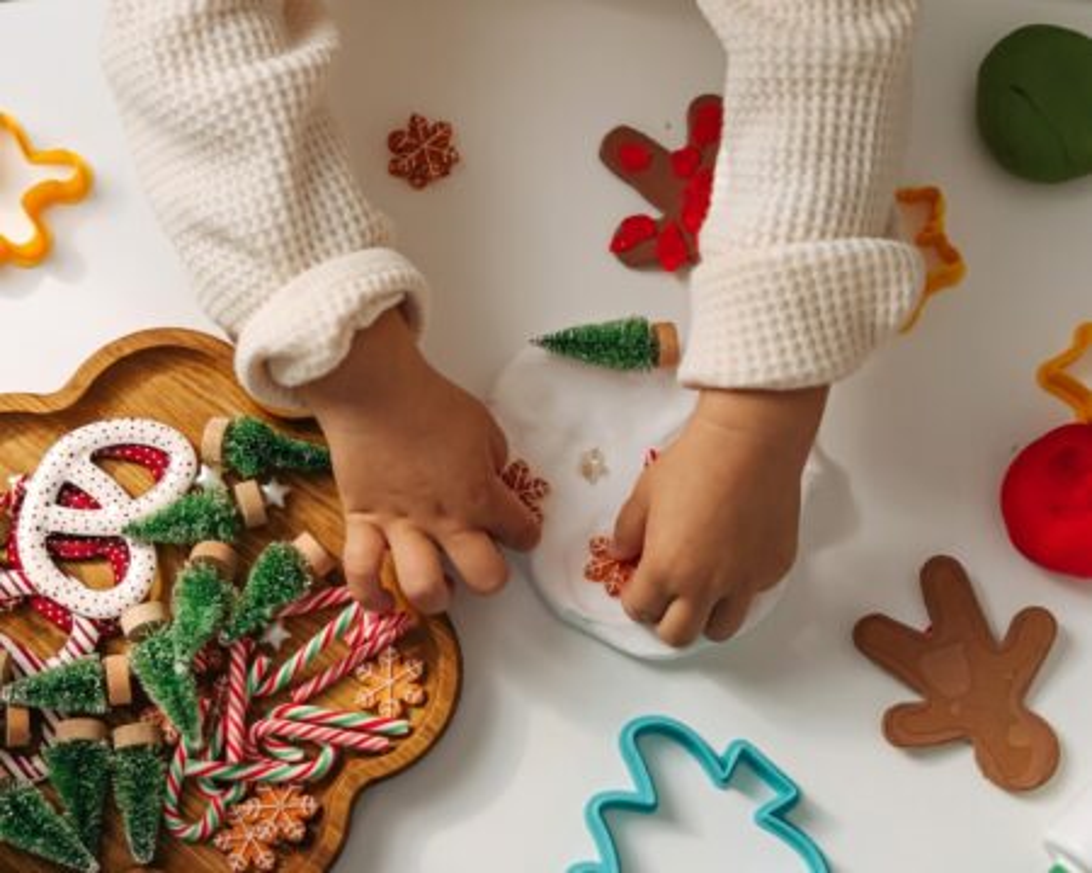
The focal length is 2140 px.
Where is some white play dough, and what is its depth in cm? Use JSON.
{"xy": [578, 505], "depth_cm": 71.8}
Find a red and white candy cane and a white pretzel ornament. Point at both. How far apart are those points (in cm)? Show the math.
Red and white candy cane: at (321, 721), depth ≈ 69.0 cm
White pretzel ornament: at (98, 520), depth ≈ 69.6 cm
Gap in the image plane ≈ 9.8 cm
Depth gap = 69.6 - 69.0 = 0.6 cm
Straight-line distance = √(gap in the image plane² + depth gap²) = √(9.8² + 0.6²) = 9.8 cm
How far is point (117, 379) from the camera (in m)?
0.71
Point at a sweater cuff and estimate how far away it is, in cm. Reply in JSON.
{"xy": [797, 311], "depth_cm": 64.0}
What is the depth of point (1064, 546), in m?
0.72
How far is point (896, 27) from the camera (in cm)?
66.0
